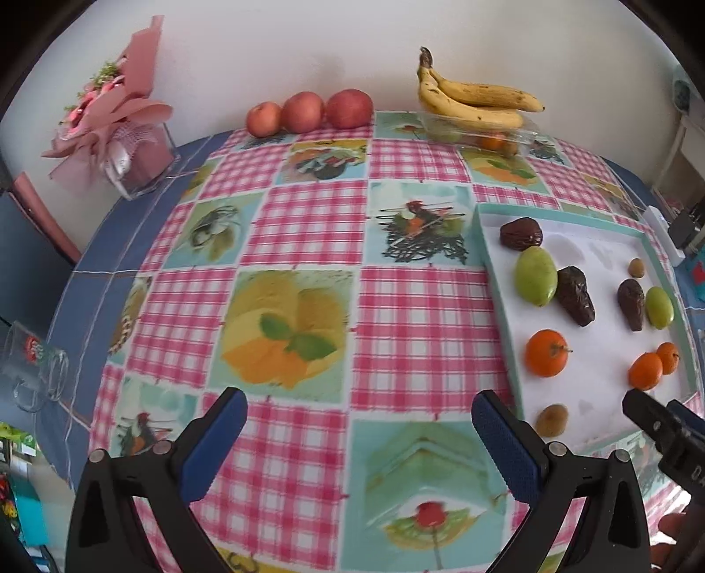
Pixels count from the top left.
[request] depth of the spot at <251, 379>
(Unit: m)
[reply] About 0.192 m from the camera.
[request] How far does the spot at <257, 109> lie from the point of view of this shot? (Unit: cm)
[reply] Approximately 34.9 cm.
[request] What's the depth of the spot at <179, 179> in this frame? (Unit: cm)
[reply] Somewhere near 36.1 cm.
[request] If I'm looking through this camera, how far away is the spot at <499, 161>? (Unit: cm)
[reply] Approximately 29.7 cm.
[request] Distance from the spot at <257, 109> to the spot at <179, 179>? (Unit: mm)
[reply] I get 184 mm.
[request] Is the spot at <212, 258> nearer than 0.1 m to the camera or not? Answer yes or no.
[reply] no
